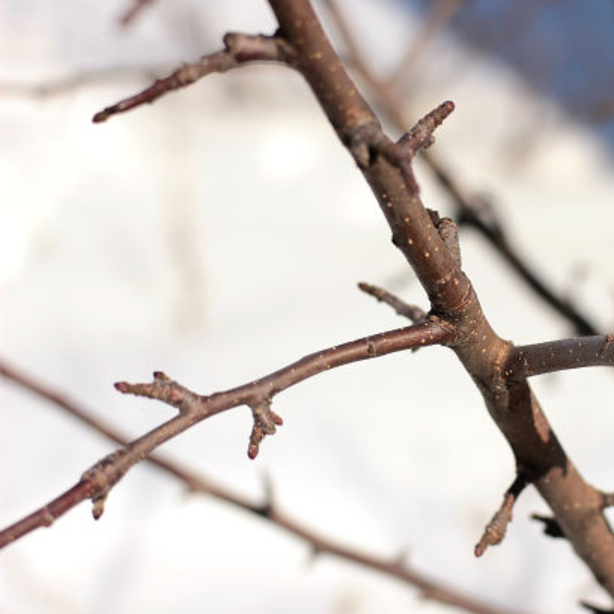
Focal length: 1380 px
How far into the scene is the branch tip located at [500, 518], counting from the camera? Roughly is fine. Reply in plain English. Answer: Depth: 60 centimeters.
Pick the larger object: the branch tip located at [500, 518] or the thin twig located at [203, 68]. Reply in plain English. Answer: the thin twig
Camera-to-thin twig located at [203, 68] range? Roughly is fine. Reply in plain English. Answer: Maybe 46 centimeters.
